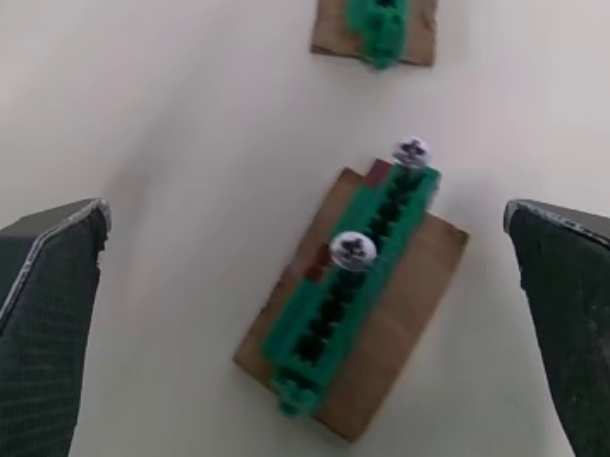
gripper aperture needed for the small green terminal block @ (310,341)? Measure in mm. About 12 mm.
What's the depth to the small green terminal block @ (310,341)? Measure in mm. About 110 mm.
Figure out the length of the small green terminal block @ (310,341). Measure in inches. About 1.9 in.
